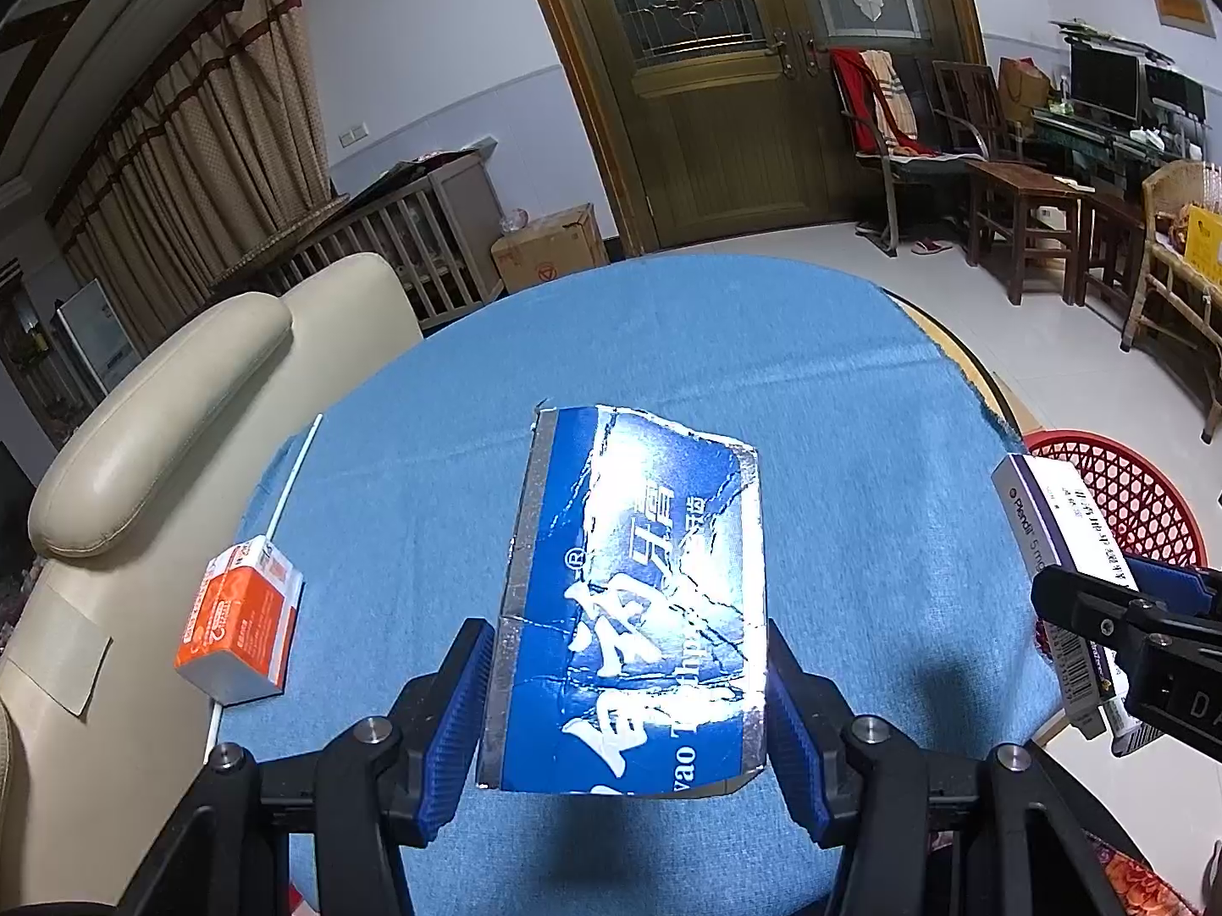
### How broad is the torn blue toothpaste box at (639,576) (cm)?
5.4 centimeters.

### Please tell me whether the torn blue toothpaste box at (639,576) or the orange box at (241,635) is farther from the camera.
The orange box.

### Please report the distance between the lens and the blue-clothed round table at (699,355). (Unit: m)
0.522 meters.

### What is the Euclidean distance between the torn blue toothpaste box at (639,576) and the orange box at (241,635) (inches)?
15.4 inches.

